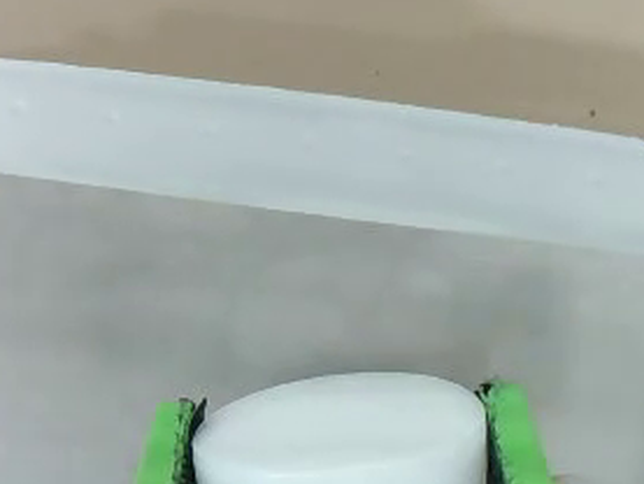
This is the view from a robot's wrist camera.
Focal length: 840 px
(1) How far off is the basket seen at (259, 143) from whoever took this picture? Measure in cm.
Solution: 8.3 cm
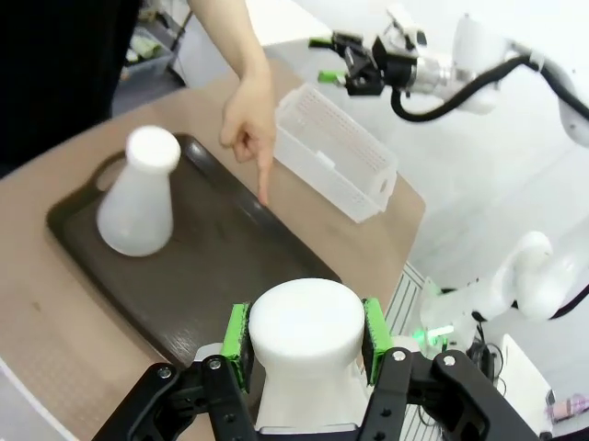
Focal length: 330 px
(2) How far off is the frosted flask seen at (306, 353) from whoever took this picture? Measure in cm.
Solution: 13.0 cm
